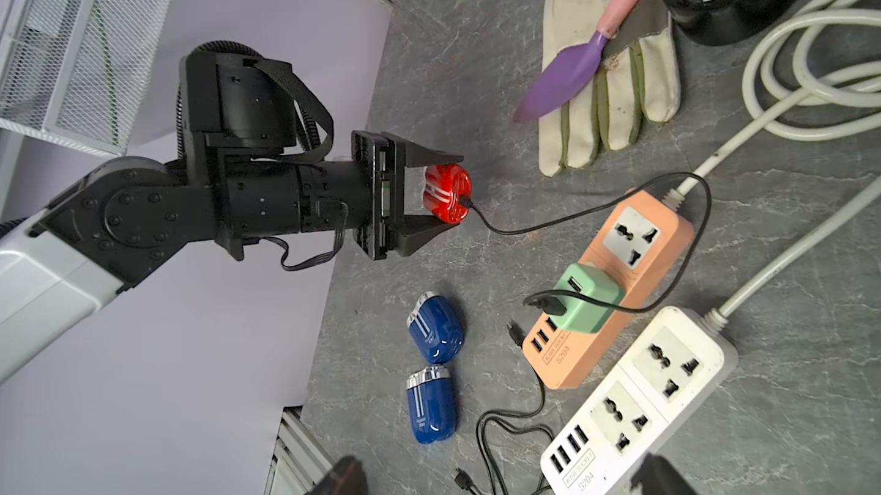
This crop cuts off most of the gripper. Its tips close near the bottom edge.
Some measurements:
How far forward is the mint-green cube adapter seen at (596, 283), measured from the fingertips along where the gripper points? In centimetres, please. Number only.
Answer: 17
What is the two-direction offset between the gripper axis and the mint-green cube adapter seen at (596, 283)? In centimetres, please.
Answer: right by 6, then down by 5
